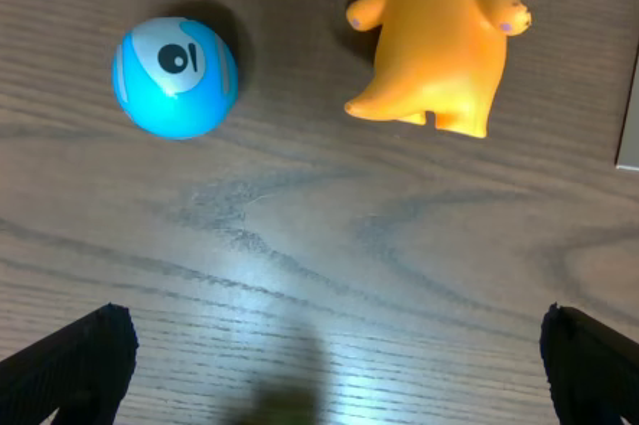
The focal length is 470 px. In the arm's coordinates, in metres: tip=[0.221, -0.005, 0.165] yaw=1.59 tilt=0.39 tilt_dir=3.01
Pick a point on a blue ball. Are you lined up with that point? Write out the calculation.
Blue ball: pixel (175, 66)
Spot straight below the gripper: (312, 203)
Offset right in the image ≈ -0.062 m
Offset up in the image ≈ 0.069 m
Image right, in the arm's axes = (cos(yaw), sin(yaw)) = (cos(1.59), sin(1.59)) = (-0.019, 1.000)
Image up, in the arm's axes = (-sin(yaw), cos(yaw)) = (-1.000, -0.019)
Move = offset right × image right + offset up × image up = -0.062 × (-0.019, 1.000) + 0.069 × (-1.000, -0.019) = (-0.068, -0.063) m
New position = tip + move = (0.221, -0.005) + (-0.068, -0.063) = (0.153, -0.068) m
Distance to move = √((-0.068)² + (-0.063)²) = 0.093 m
Lined up (within 0.02 m)? 0.093 ≥ 0.02, so no
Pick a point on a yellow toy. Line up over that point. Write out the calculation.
Yellow toy: pixel (447, 9)
Spot straight below the gripper: (312, 203)
Offset right in the image ≈ 0.058 m
Offset up in the image ≈ 0.096 m
Image right, in the arm's axes = (cos(yaw), sin(yaw)) = (cos(1.59), sin(1.59)) = (-0.019, 1.000)
Image up, in the arm's axes = (-sin(yaw), cos(yaw)) = (-1.000, -0.019)
Move = offset right × image right + offset up × image up = 0.058 × (-0.019, 1.000) + 0.096 × (-1.000, -0.019) = (-0.097, 0.056) m
New position = tip + move = (0.221, -0.005) + (-0.097, 0.056) = (0.124, 0.051) m
Distance to move = √((-0.097)² + 0.056²) = 0.112 m
Lined up before the move (within 0.02 m)? 0.112 ≥ 0.02, so no
